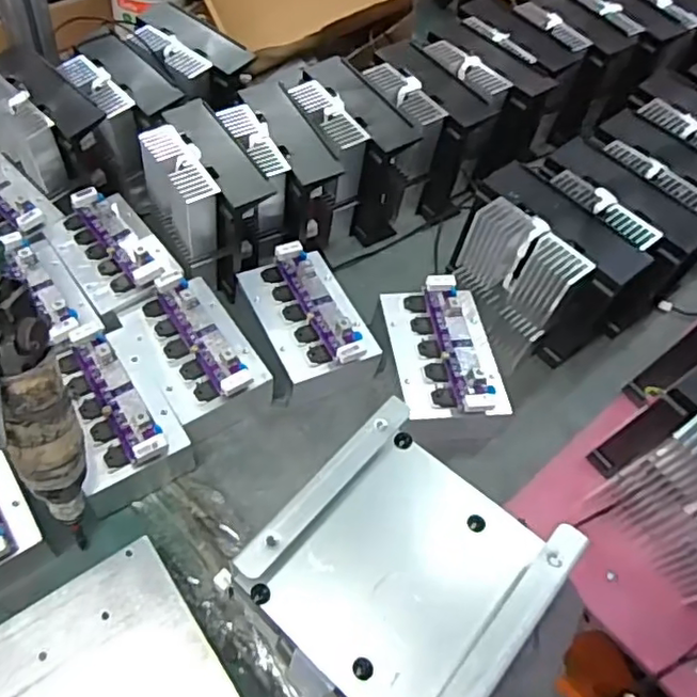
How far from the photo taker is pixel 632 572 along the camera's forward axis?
481mm

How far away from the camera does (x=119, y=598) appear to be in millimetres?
368

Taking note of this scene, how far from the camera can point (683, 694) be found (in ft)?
1.467

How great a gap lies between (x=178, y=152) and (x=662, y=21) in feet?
1.736

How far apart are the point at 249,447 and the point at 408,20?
504mm

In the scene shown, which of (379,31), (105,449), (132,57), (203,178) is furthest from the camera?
(379,31)

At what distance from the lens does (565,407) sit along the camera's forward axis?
0.567 metres

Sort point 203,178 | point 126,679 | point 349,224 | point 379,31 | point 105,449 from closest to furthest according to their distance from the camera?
1. point 126,679
2. point 105,449
3. point 203,178
4. point 349,224
5. point 379,31

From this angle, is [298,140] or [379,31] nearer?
[298,140]

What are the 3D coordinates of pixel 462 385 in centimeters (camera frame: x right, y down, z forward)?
(8.2, 2.8, 50.1)

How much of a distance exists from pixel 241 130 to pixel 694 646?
1.653 ft

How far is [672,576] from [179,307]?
405 mm

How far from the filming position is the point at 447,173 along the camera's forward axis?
0.620 metres

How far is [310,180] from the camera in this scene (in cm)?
50.5

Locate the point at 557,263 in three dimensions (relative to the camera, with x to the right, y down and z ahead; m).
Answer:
(0.151, -0.066, 0.503)

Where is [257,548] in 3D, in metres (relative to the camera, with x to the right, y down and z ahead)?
(-0.045, 0.094, 0.294)

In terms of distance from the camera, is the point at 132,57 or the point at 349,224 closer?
the point at 132,57

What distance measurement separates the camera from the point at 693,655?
463mm

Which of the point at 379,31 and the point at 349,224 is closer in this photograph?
the point at 349,224

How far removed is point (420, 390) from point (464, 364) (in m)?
0.040

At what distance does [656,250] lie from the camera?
0.524m

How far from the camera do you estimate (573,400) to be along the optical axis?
1.875 ft

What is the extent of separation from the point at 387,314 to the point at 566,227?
0.150 metres
